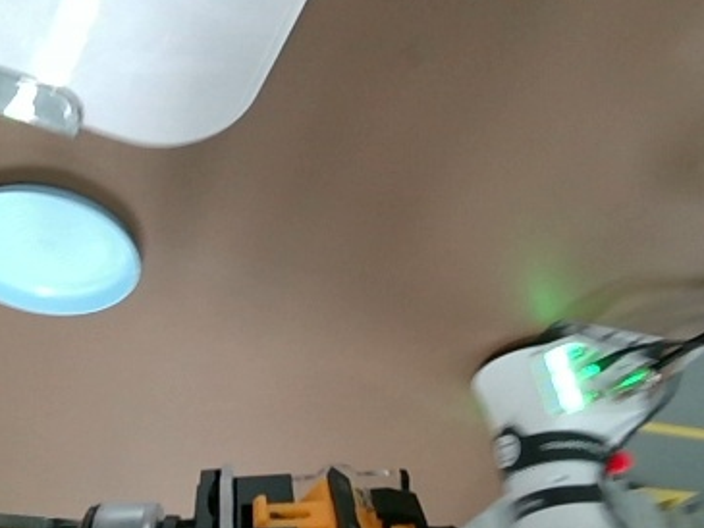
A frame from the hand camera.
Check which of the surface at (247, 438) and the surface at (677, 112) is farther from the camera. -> the surface at (247, 438)
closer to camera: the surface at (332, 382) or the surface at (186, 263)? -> the surface at (186, 263)
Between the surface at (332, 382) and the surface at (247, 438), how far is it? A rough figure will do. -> 19 centimetres
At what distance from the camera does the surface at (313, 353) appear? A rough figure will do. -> 90 centimetres
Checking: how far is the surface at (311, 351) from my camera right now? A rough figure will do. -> 90 centimetres
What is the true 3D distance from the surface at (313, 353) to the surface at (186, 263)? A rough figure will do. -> 22 centimetres
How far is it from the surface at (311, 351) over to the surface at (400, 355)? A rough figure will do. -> 11 centimetres
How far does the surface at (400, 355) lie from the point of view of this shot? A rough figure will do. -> 91 centimetres
